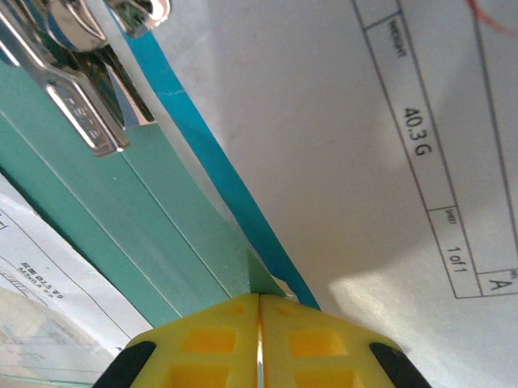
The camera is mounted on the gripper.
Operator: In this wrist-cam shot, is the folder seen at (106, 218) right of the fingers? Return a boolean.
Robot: False
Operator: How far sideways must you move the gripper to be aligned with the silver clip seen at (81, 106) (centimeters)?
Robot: 3 cm left
